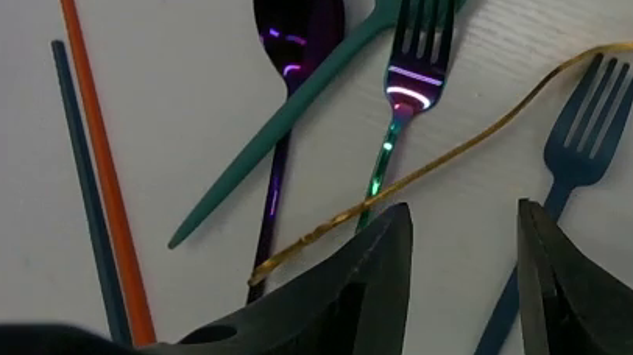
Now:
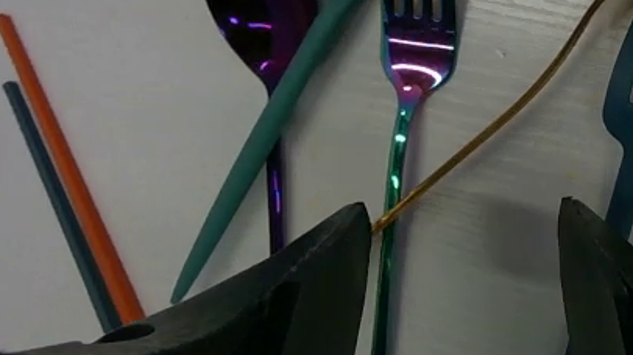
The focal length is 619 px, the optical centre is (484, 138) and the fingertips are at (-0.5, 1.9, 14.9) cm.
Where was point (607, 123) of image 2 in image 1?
[545, 159]
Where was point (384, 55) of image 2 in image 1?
[385, 79]
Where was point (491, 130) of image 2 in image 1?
[459, 150]
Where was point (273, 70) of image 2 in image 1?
[296, 75]
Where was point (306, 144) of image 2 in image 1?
[310, 137]
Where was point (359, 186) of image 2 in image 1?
[346, 177]
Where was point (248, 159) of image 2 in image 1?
[261, 142]
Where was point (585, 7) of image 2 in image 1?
[544, 73]
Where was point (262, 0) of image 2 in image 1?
[305, 23]
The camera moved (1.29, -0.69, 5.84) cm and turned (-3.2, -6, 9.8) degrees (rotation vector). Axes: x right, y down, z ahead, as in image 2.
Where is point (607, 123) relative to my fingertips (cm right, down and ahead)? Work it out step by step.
In image 1: (545, 159)
Lens distortion: small
Corrected for the turn = (545, 159) rotated by (3.2, 6, -9.8) degrees = (611, 108)
Parallax in y = 108 - 123 = -15 px
Pixels from centre = 108 - 138 = -30 px
Depth = (focal length · move down - pixels from centre · move ahead) / parallax = (619 · (-0.69) - (-30) · 5.84) / (-15) = (-427.11 - (-175.2)) / (-15) = -251.91 / (-15) = 16.8 cm
Right of the camera = (x - centre x) · depth / focal length = (607 - 484) · 16.8 / 619 = 3.3 cm
Down from the camera = (y - centre y) · depth / focal length = (123 - 138) · 16.8 / 619 = -0.4 cm
From the fingertips = (right, down, depth) - fingertips = (3.3, -0.4, 16.8) - (-0.5, 1.9, 14.9) = (3.8, -2.3, 1.9) cm
Is that point where the fingertips would close? no
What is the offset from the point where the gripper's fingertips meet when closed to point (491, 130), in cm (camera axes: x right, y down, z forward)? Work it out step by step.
In image 1: (459, 150)
Lens distortion: small
Corrected for the turn = (459, 150) rotated by (3.2, 6, -9.8) degrees = (523, 114)
Parallax in x = 523 - 491 = 32 px
Pixels from centre = 523 - 484 = 39 px
Depth = (focal length · move right - pixels from centre · move ahead) / parallax = (619 · 1.29 - 39 · 5.84) / 32 = (798.51 - 227.76) / 32 = 570.75 / 32 = 17.8 cm
Right of the camera = (x - centre x) · depth / focal length = (491 - 484) · 17.8 / 619 = 0.2 cm
Down from the camera = (y - centre y) · depth / focal length = (130 - 138) · 17.8 / 619 = -0.2 cm
From the fingertips = (right, down, depth) - fingertips = (0.2, -0.2, 17.8) - (-0.5, 1.9, 14.9) = (0.7, -2.1, 2.9) cm
Is that point where the fingertips would close? no
